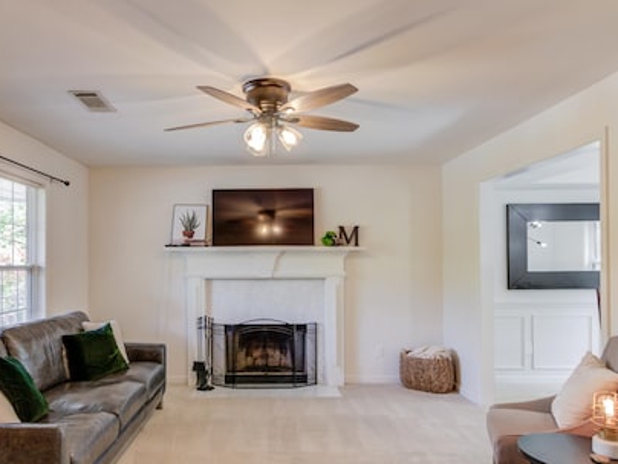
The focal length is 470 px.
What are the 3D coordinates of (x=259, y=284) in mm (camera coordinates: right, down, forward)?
(-610, 632, 5613)

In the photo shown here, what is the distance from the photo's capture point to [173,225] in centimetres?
549

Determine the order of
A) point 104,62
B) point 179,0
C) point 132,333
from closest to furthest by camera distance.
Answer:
point 179,0, point 104,62, point 132,333

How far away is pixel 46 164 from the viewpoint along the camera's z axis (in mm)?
4424

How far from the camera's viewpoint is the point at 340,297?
5.60 meters

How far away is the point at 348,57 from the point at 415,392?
151 inches

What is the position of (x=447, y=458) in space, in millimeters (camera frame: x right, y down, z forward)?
(994, 1650, 3450)

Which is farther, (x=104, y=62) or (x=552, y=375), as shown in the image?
(x=552, y=375)

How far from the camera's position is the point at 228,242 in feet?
18.0

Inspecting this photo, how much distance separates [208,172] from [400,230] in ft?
7.80

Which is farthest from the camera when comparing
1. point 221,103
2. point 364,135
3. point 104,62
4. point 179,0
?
point 364,135

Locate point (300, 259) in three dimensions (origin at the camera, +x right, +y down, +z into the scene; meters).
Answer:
(-0.11, 0.33, 5.55)

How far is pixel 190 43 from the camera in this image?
2.40 meters

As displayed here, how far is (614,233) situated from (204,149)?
3423mm

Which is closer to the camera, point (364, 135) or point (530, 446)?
point (530, 446)

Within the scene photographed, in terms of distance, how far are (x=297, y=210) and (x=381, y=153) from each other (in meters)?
1.14

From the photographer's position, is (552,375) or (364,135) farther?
(552,375)

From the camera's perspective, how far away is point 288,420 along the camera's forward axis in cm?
421

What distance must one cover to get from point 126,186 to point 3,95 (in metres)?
2.50

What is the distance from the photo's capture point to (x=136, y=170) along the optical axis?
5.53m

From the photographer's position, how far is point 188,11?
211 centimetres

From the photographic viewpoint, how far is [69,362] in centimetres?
371

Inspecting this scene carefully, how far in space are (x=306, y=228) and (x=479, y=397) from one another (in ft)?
8.29
